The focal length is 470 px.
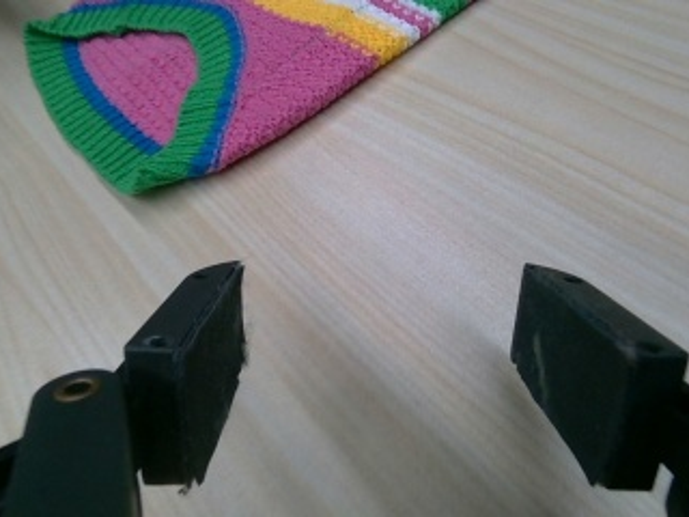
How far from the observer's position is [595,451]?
70 millimetres

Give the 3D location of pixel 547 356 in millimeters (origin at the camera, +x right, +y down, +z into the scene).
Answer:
(36, 17, 83)

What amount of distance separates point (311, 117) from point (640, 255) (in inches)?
4.44

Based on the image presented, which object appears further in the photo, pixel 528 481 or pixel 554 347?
pixel 528 481

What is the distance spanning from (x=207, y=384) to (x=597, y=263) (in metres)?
0.102

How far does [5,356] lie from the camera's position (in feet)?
0.484

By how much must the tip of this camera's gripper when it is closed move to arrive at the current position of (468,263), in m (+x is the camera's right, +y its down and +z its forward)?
(0.028, -0.005, 0.018)

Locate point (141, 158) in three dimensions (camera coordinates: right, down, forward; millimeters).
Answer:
(-74, -37, 169)

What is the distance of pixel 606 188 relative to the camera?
133 millimetres

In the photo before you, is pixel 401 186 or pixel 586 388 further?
pixel 401 186

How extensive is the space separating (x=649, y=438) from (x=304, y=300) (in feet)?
0.293

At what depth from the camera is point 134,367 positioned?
6.3cm

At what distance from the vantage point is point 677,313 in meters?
0.113

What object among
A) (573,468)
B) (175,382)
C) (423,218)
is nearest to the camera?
(175,382)

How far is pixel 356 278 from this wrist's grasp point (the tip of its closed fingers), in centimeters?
2.3

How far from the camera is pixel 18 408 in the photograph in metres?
0.137

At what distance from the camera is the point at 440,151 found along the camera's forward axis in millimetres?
151

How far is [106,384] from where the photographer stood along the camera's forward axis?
63 mm

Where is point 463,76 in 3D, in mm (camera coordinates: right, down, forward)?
(42, -64, 165)

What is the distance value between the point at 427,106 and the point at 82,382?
13.6 centimetres

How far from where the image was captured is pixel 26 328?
15.1cm

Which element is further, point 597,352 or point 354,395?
point 354,395

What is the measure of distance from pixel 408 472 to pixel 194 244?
9.5 centimetres

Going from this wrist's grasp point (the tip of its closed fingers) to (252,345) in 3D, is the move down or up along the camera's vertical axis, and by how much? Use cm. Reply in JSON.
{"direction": "down", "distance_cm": 1.8}

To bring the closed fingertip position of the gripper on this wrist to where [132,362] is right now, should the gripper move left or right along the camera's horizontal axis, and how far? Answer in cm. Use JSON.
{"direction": "left", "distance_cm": 3.5}

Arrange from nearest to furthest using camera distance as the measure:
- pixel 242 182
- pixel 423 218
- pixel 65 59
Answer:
pixel 423 218 → pixel 242 182 → pixel 65 59

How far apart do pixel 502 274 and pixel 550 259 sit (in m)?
0.013
